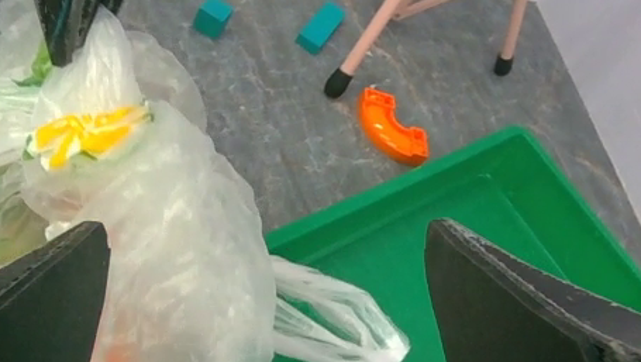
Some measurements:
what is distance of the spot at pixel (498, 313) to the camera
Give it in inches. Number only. 4.2
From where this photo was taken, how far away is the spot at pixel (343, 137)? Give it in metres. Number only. 0.565
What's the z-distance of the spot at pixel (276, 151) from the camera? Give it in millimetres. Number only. 521
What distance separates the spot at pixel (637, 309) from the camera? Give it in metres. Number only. 0.559
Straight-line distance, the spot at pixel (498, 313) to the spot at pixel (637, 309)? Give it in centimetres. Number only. 52.4
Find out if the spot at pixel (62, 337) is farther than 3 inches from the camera Yep
